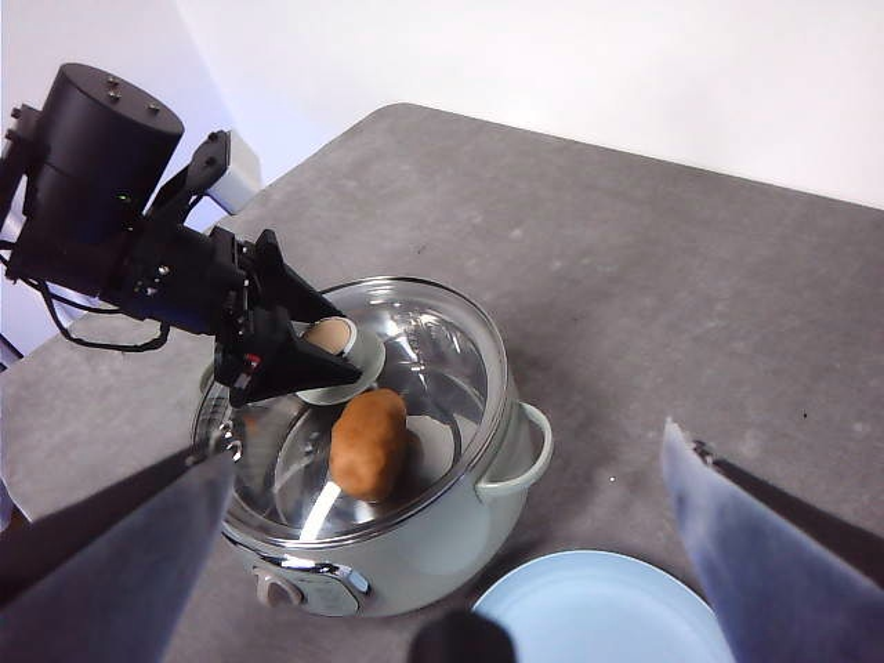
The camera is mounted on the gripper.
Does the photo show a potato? yes
